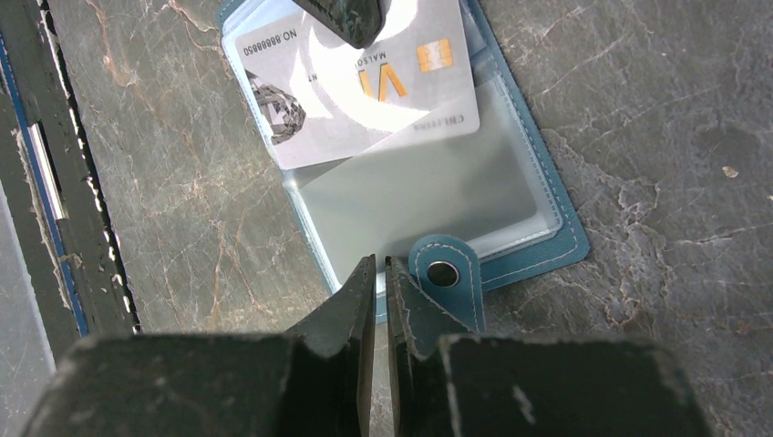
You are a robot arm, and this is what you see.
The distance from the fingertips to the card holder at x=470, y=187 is 44 millimeters.
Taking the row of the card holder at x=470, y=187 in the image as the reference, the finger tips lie below it.
